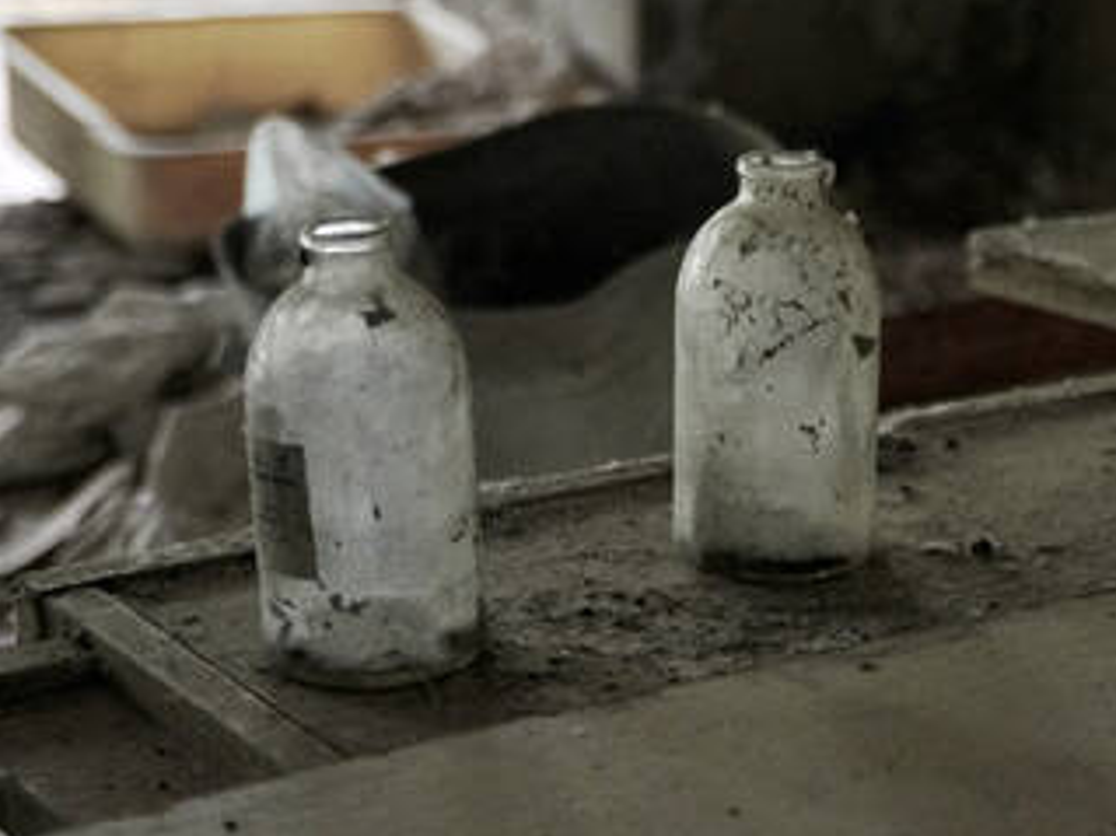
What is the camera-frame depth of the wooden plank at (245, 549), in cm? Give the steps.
Edge pixels: (14, 615), (664, 455)
Real size across the view ~ 23.6 cm
Apparent size = sqrt((664 - 14)**2 + (615 - 455)**2) = 669 px
Focal length ~ 3780 px
Distance = focal length * real size / apparent size = 3780 * 23.6 / 669 = 133.3 cm
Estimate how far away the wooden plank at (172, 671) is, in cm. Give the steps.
Edge pixels: (52, 596), (300, 770)
Real size across the view ~ 9.8 cm
Apparent size = sqrt((300 - 52)**2 + (770 - 596)**2) = 303 px
Distance = focal length * real size / apparent size = 3780 * 9.8 / 303 = 122.3 cm
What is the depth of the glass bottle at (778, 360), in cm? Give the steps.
Edge pixels: (775, 152), (775, 566)
Real size across the view ~ 14.2 cm
Apparent size = 566 - 152 = 414 px
Distance = focal length * real size / apparent size = 3780 * 14.2 / 414 = 129.7 cm
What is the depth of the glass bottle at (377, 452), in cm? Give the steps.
Edge pixels: (348, 219), (371, 688)
Real size across the view ~ 15.0 cm
Apparent size = sqrt((371 - 348)**2 + (688 - 219)**2) = 470 px
Distance = focal length * real size / apparent size = 3780 * 15.0 / 470 = 120.6 cm
